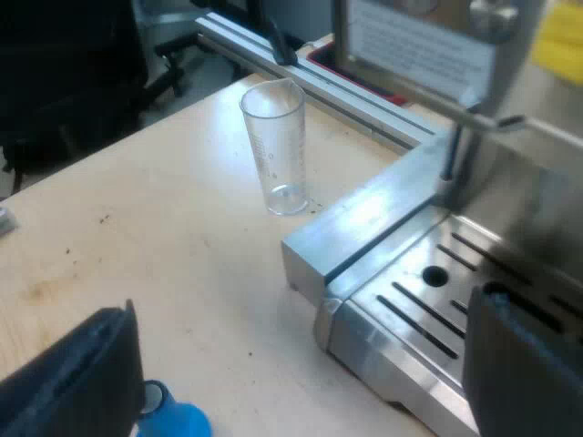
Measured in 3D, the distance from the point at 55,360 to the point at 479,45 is 169 millimetres.
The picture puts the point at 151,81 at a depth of 1918 millimetres.
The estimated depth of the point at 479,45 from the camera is 192 millimetres.
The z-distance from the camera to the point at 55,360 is 82 millimetres.
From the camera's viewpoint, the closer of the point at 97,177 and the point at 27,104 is the point at 97,177.
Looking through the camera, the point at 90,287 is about 474 millimetres away.
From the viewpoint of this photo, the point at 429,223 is 414 millimetres away.
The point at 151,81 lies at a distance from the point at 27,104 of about 965 millimetres.
